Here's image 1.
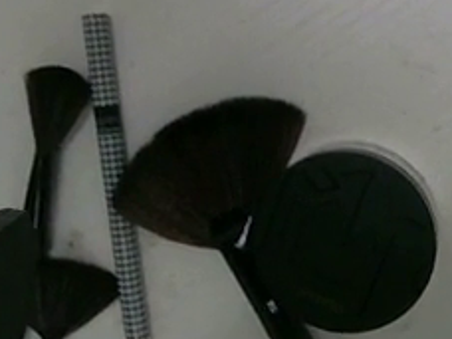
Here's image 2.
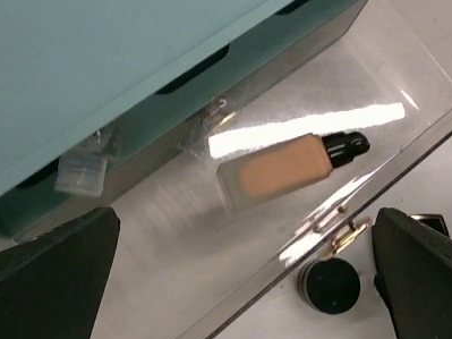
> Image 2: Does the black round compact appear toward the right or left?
right
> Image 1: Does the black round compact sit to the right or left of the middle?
right
